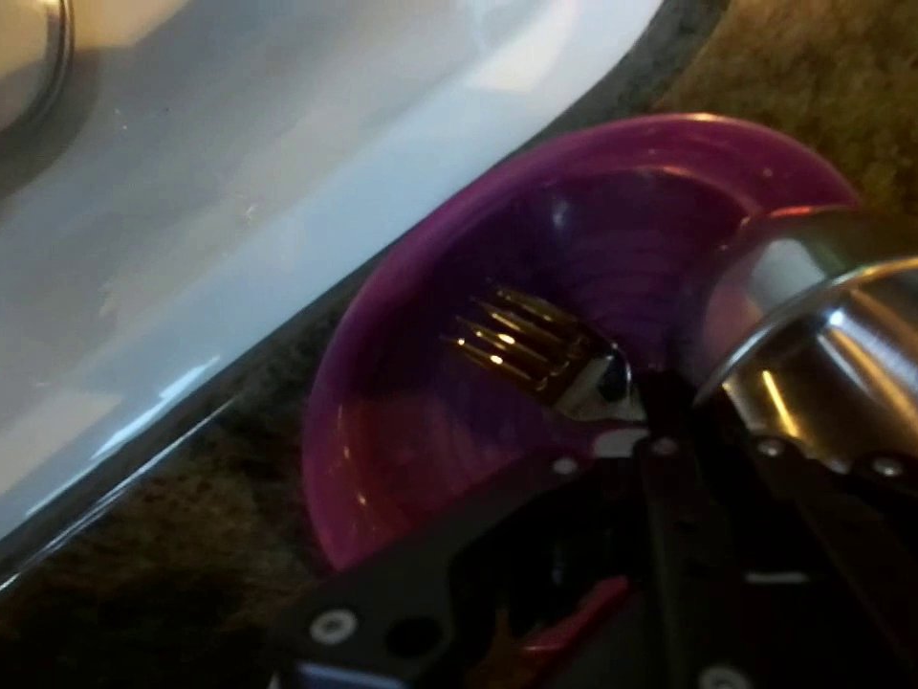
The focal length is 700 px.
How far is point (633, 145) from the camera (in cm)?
19.2
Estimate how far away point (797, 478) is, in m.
0.117
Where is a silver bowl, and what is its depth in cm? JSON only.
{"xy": [885, 345], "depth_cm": 18.8}
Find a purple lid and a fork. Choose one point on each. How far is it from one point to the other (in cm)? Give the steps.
Purple lid: at (637, 230), depth ≈ 20.5 cm
Fork: at (551, 358), depth ≈ 19.2 cm
Gap in the image plane ≈ 4.5 cm
Depth gap = 20.5 - 19.2 = 1.3 cm
Straight-line distance = √(gap in the image plane² + depth gap²) = √(4.5² + 1.3²) = 4.7 cm
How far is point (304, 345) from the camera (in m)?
0.192
